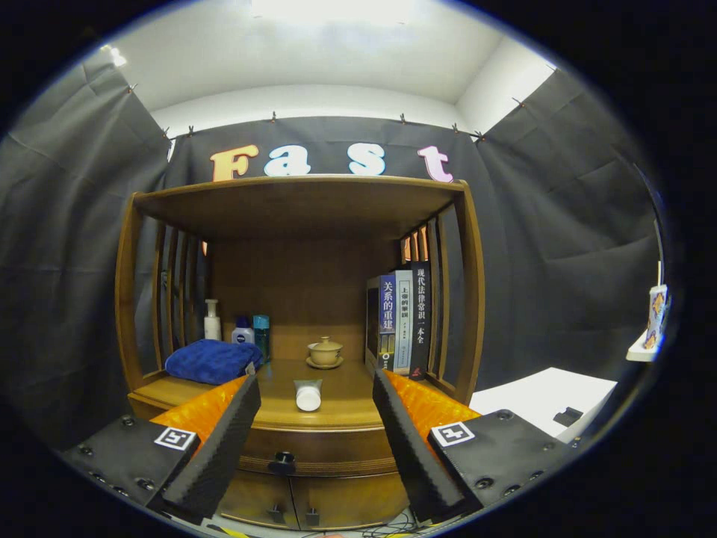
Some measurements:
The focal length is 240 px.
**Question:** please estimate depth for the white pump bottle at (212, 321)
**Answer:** Estimated at 54.0 centimeters.

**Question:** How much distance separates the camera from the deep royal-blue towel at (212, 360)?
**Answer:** The depth is 37.3 centimeters.

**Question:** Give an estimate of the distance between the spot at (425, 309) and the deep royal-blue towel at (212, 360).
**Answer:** Looks like 42.6 centimeters.

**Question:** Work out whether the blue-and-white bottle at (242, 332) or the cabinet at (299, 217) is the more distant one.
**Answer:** The blue-and-white bottle is the more distant one.

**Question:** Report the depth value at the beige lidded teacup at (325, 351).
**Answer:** 52.4 centimeters or so.

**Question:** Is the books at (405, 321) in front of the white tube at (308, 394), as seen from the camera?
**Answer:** Nope.

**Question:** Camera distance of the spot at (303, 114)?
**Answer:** That's 107.7 centimeters.

